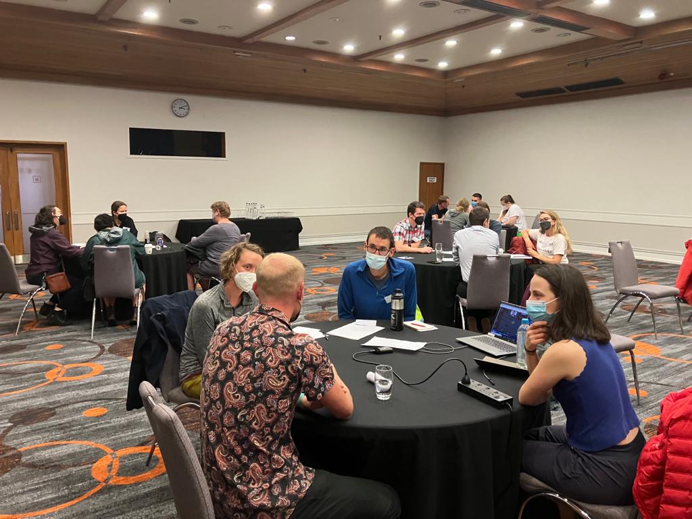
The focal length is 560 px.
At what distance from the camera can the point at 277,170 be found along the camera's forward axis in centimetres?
1299

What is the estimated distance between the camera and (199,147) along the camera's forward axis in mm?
11844

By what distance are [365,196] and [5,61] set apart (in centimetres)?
838

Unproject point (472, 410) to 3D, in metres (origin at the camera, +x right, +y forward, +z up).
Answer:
(0.48, 2.09, -0.57)

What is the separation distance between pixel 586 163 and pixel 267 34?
7.72 meters

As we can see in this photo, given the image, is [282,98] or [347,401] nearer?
[347,401]

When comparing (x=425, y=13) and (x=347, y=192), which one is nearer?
(x=425, y=13)

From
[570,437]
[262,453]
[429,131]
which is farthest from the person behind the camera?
[429,131]

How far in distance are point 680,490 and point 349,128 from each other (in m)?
13.0

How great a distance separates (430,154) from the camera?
15.9 meters

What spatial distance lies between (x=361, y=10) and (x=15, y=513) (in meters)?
7.31

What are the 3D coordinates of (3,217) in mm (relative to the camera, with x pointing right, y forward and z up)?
(-6181, 10023, 750)

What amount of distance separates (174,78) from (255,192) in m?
3.01

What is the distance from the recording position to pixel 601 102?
1220 cm

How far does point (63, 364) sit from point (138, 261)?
1649mm

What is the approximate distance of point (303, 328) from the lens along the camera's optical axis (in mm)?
3141

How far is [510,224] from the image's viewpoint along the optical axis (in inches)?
422

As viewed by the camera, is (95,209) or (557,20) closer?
(557,20)

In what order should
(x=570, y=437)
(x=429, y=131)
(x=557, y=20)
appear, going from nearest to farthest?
1. (x=570, y=437)
2. (x=557, y=20)
3. (x=429, y=131)

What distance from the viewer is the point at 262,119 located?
499 inches

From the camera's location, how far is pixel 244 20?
8445mm

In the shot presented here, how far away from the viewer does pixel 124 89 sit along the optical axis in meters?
10.8

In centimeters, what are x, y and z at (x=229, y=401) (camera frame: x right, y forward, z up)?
(-36, 170, -43)
